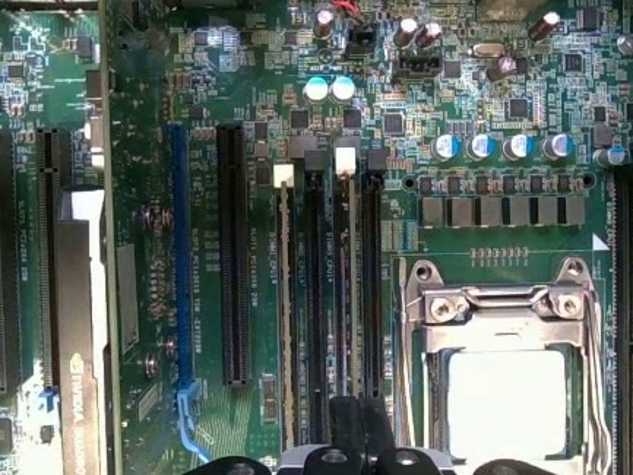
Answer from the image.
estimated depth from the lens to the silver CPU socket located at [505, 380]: 20 centimetres
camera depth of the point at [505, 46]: 21 centimetres
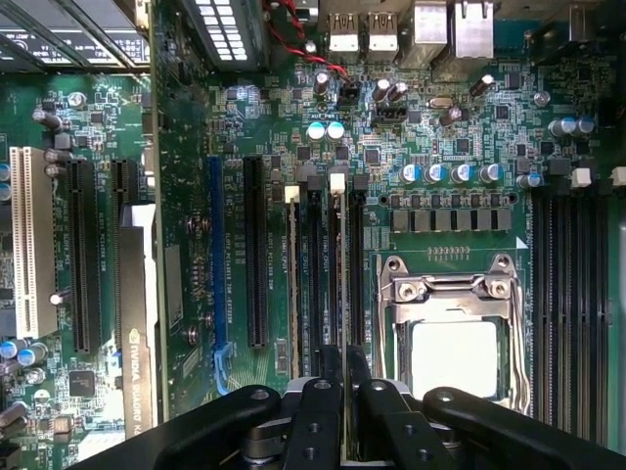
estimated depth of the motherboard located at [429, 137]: 19 centimetres
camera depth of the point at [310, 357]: 19 centimetres
